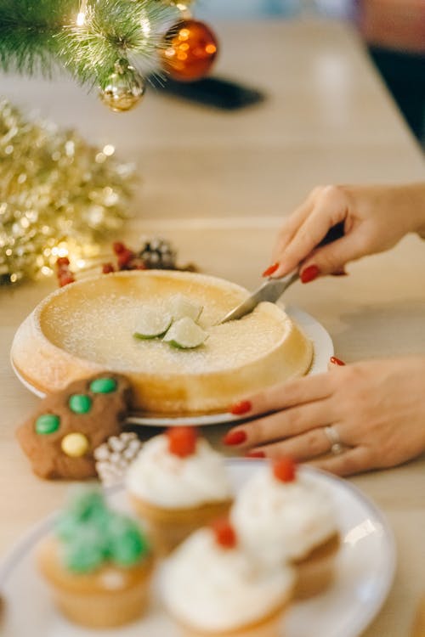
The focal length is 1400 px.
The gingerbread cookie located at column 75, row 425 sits 960 millimeters from the camera.
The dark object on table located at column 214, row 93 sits 1744 millimeters from the camera.
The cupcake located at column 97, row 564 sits 794 millimeters from the camera.
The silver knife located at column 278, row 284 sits 1153 millimeters from the camera.
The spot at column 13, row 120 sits 1363 millimeters from the camera.
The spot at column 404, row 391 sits 986 millimeters from the camera.
